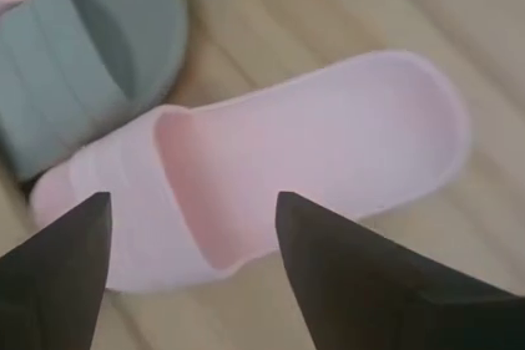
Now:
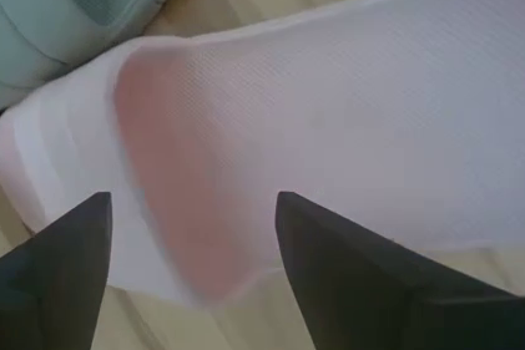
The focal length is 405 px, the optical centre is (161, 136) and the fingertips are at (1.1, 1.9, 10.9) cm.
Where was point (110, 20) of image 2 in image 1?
[135, 100]
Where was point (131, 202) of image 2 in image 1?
[178, 214]
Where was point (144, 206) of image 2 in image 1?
[184, 215]
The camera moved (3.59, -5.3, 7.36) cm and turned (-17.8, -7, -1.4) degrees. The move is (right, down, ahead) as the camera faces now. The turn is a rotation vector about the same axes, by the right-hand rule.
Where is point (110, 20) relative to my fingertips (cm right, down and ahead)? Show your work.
In image 1: (135, 100)
Lens distortion: small
Corrected for the turn = (135, 100) rotated by (17.8, 7, 1.4) degrees = (187, -35)
Parallax in x = 187 - 110 = 77 px
Pixels from centre = 187 - 161 = 26 px
Depth = (focal length * move right - pixels from centre * move ahead) / parallax = (405 * 3.59 - 26 * 7.36) / 77 = (1453.95 - 191.36) / 77 = 1262.59 / 77 = 16.4 cm
Right of the camera = (x - centre x) * depth / focal length = (110 - 161) * 16.4 / 405 = -2.1 cm
Down from the camera = (y - centre y) * depth / focal length = (20 - 136) * 16.4 / 405 = -4.7 cm
Offset = (right, down, depth) - fingertips = (-2.1, -4.7, 16.4) - (1.1, 1.9, 10.9) = (-3.2, -6.6, 5.5) cm
Between the fingers? no
